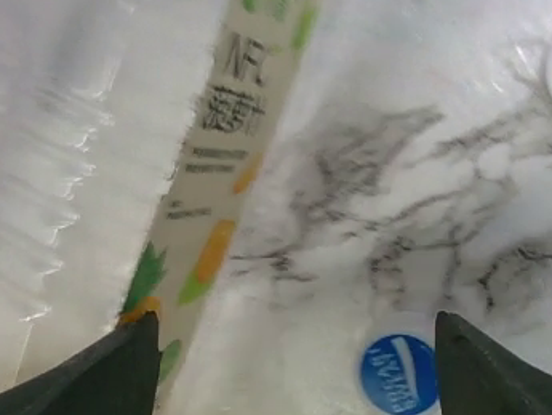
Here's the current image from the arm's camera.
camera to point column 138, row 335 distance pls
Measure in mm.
Around 136mm
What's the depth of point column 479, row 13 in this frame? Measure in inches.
Around 6.9in
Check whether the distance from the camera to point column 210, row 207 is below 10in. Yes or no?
Yes
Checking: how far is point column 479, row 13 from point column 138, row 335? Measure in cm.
Around 12.5cm
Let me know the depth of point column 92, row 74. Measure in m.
Around 0.217m
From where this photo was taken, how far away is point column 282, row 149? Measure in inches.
Around 7.7in
